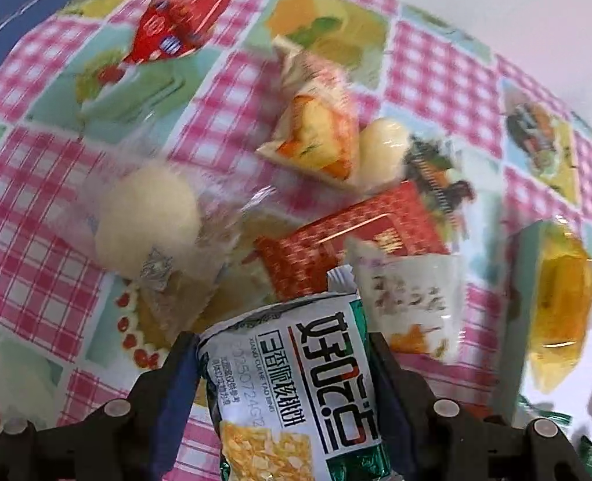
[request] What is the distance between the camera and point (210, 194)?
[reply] Approx. 6.4 in.
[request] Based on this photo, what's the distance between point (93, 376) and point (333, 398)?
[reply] Approx. 5.0 in.
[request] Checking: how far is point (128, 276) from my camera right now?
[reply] Approx. 5.6 in.
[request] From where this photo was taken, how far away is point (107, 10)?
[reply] Approx. 9.4 in.
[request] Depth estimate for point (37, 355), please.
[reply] Approx. 5.6 in.
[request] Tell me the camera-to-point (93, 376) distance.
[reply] Approx. 5.8 in.
